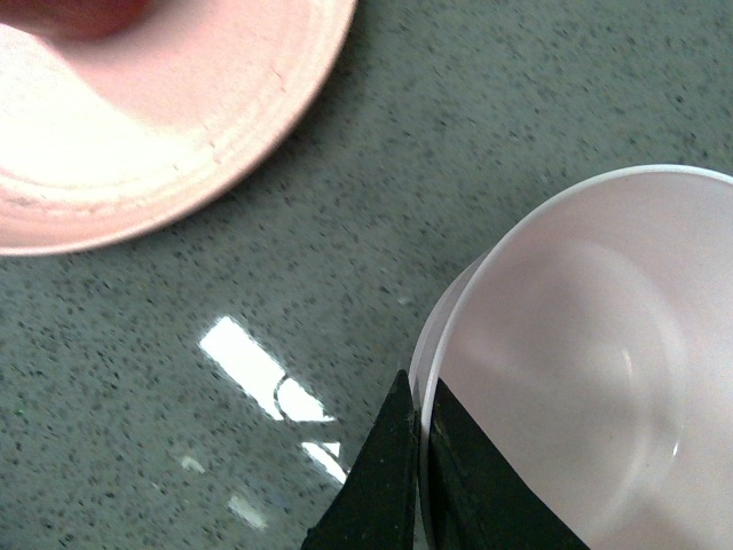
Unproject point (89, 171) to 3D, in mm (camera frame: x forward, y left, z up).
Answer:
(179, 110, 43)

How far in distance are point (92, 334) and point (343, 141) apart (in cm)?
12.3

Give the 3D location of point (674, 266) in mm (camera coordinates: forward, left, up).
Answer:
(130, -88, 4)

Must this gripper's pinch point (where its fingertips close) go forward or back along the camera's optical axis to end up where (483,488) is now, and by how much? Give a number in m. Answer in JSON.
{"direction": "back", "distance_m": 0.033}

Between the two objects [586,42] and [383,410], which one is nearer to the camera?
[383,410]

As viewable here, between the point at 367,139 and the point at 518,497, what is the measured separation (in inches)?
5.80

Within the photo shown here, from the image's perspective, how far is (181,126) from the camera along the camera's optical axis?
0.596ft

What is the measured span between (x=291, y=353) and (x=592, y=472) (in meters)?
0.109

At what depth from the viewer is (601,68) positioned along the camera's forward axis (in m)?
0.183

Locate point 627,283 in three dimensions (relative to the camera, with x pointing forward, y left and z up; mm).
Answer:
(140, -80, -1)

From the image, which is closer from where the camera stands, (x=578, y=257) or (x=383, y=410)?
(x=383, y=410)

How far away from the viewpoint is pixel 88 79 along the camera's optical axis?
0.611ft

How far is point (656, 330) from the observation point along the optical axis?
14.3 centimetres

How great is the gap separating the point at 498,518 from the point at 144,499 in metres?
0.150

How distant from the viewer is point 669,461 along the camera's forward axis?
141mm

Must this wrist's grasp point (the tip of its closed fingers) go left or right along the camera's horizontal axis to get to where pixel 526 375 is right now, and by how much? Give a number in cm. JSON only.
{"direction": "right", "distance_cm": 4.3}

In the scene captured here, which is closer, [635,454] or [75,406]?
[635,454]

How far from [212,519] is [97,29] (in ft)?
0.617

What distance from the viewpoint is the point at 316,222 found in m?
0.177

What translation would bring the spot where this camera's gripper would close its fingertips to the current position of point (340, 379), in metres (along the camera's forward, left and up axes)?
(0.067, 0.018, -0.014)

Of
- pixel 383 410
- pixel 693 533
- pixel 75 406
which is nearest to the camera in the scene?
pixel 383 410

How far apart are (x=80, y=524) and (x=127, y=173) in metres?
0.132

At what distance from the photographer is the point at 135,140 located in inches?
7.13

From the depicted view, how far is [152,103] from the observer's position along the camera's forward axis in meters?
0.184

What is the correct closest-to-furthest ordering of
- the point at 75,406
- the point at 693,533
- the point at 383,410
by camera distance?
the point at 383,410, the point at 693,533, the point at 75,406

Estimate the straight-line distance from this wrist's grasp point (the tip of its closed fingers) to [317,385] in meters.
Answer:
0.074

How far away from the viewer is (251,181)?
18.1cm
